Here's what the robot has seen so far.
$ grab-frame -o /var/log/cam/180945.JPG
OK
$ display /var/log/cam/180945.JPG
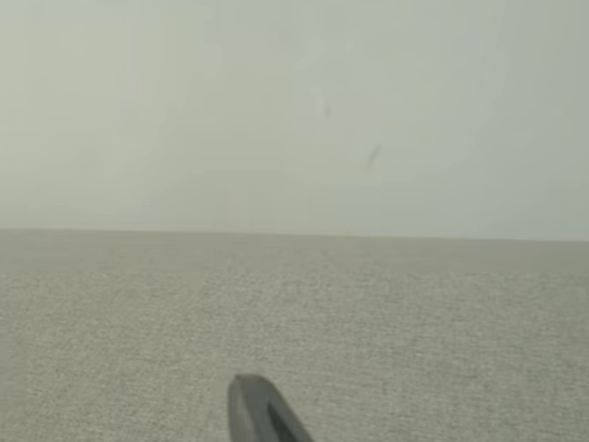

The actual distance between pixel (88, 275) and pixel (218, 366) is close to 12.9 centimetres.
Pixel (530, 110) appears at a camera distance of 55.1 centimetres.
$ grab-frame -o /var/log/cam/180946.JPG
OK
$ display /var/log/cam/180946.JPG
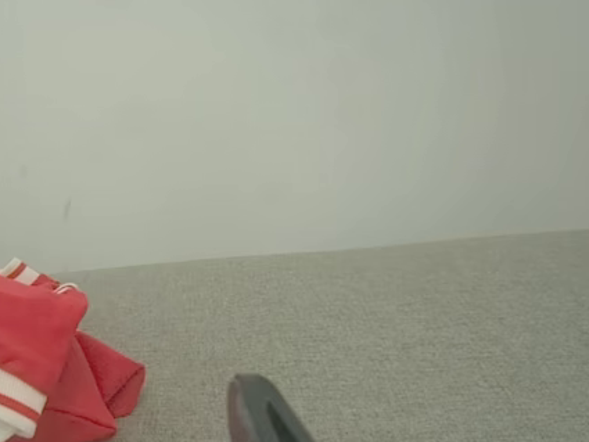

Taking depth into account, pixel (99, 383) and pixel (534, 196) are 47.8 centimetres apart.
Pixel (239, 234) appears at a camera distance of 63.0 centimetres.
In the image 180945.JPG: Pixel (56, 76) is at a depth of 59.8 centimetres.
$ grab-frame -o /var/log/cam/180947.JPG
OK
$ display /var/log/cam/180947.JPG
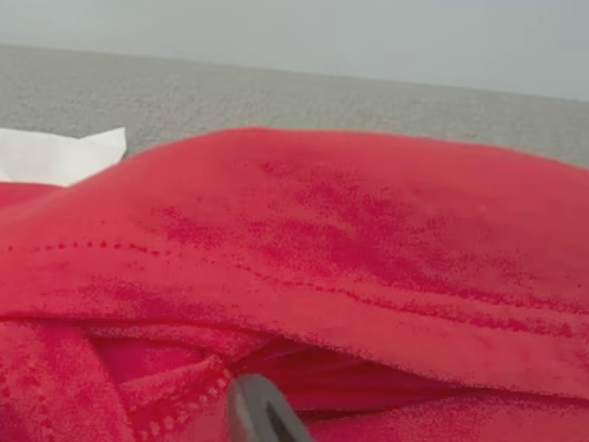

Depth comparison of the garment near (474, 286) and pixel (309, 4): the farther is pixel (309, 4).
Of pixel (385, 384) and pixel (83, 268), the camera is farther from pixel (385, 384).
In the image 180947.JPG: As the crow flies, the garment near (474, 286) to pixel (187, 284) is 6.3 centimetres.
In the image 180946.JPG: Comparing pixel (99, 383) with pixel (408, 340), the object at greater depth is pixel (408, 340).
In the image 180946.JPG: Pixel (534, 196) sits 65.0 centimetres from the camera.
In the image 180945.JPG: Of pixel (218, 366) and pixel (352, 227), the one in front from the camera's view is pixel (218, 366).
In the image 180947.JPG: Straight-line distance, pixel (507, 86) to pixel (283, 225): 40.7 centimetres.
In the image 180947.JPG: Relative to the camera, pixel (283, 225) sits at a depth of 13.8 centimetres.
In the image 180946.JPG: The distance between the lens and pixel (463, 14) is 60.4 centimetres.
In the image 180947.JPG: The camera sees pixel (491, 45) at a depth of 50.2 centimetres.
